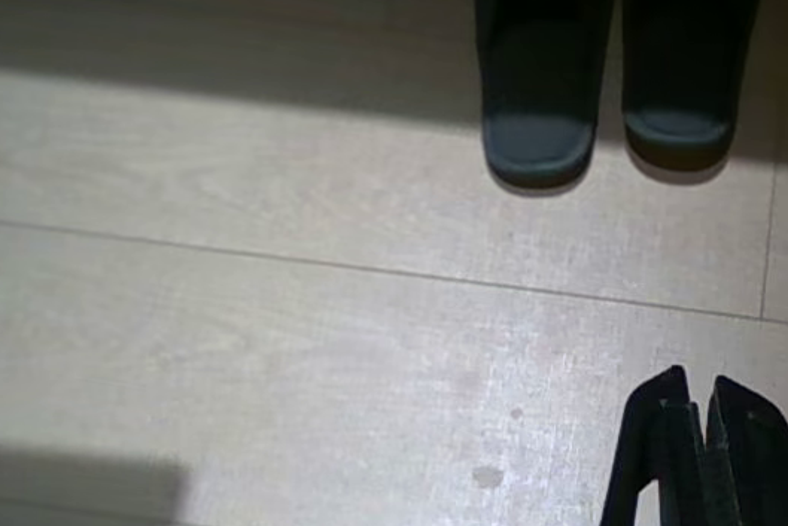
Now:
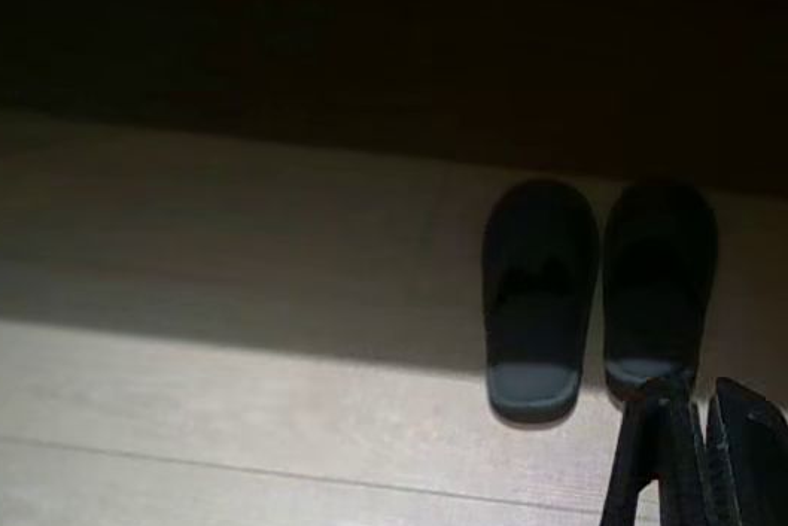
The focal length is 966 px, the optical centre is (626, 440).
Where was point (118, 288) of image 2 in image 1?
[32, 16]
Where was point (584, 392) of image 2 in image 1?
[599, 150]
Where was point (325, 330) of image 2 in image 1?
[286, 70]
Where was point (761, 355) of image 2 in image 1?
out of view
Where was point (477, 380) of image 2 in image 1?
[471, 135]
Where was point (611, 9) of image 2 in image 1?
out of view
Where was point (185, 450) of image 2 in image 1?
[135, 227]
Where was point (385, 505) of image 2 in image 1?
[369, 293]
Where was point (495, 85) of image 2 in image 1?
out of view
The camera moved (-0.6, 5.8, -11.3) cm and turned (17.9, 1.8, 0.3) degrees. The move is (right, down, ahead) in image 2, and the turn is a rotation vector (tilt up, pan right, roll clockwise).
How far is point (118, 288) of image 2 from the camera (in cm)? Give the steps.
Match in image 1: (32, 16)
Lens distortion: small
With the camera's turn undone = (32, 16) rotated by (-17.9, -1.8, -0.3) degrees = (38, 340)
Parallax in x = 38 - 118 = -80 px
Pixels from centre = 38 - 626 = -588 px
Depth = (focal length × move right - pixels from centre × move ahead) / parallax = (966 × (-0.6) - (-588) × (-11.3)) / (-80) = (-579.6 - 6644.4) / (-80) = -7224 / (-80) = 90.3 cm
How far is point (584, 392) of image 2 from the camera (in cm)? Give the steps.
Match in image 1: (599, 150)
Lens distortion: small
With the camera's turn undone = (599, 150) rotated by (-17.9, -1.8, -0.3) degrees = (569, 460)
Parallax in y = 460 - 392 = 68 px
Pixels from centre = 460 - 440 = 20 px
Depth = (focal length × move down - pixels from centre × move ahead) / parallax = (966 × 5.8 - 20 × (-11.3)) / 68 = (5602.8 - (-226)) / 68 = 5828.8 / 68 = 85.7 cm
